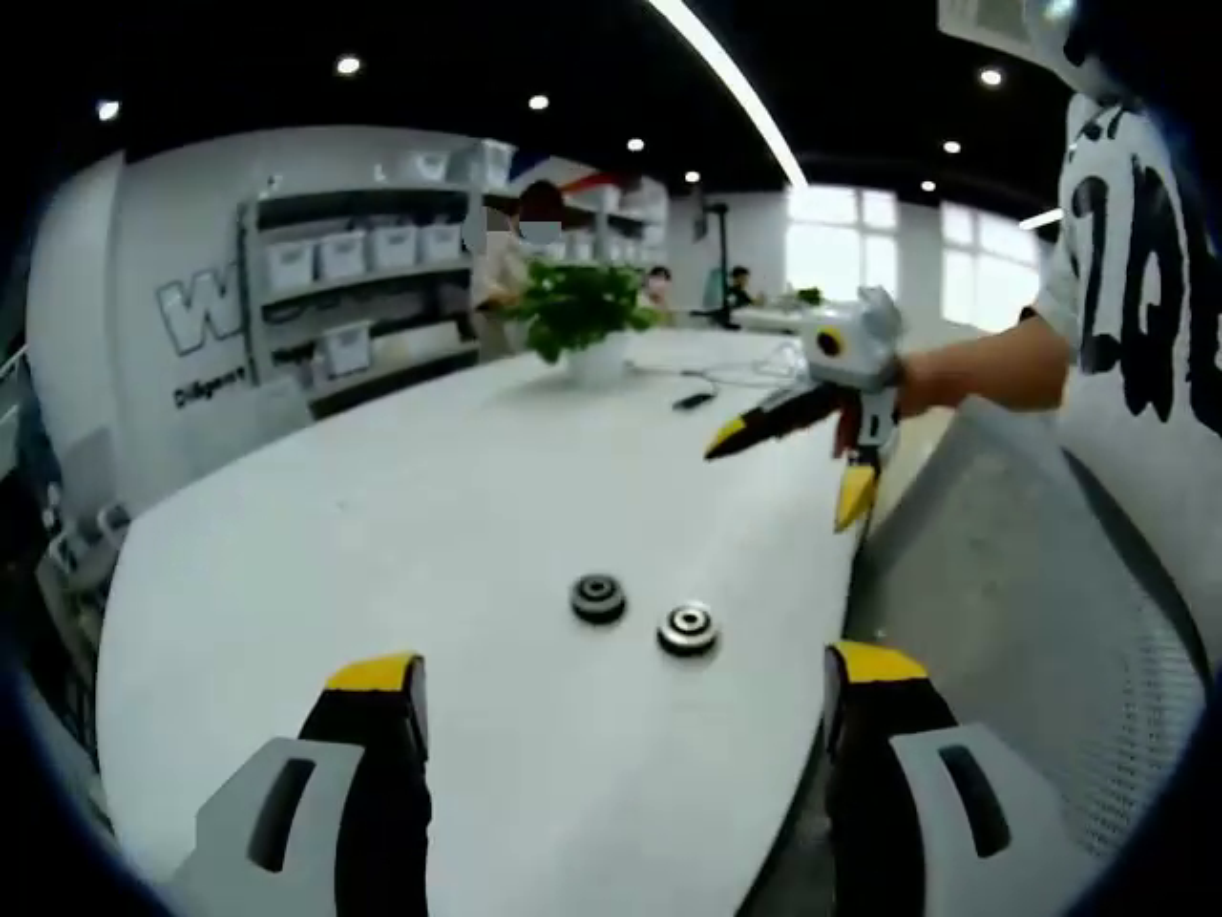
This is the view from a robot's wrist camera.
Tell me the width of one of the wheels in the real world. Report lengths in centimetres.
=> 4 centimeters
